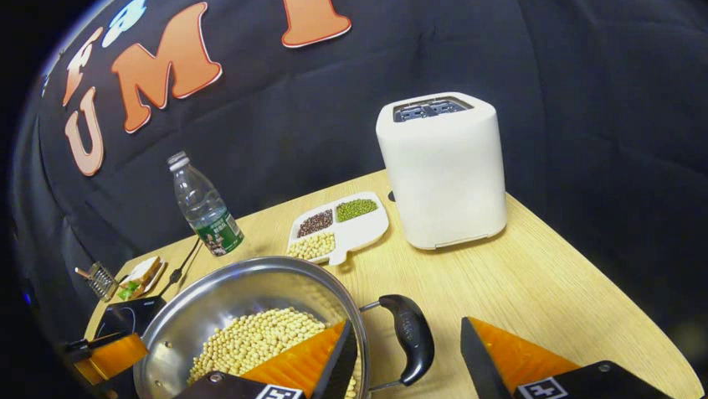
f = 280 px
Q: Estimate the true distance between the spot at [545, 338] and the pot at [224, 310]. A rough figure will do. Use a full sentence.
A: The spot at [545, 338] and the pot at [224, 310] are 0.31 metres apart.
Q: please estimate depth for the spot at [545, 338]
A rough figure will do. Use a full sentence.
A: The spot at [545, 338] lies at roughly 0.13 metres from the camera.
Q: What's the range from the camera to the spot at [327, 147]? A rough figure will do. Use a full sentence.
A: The distance from the camera to the spot at [327, 147] is 0.59 metres.
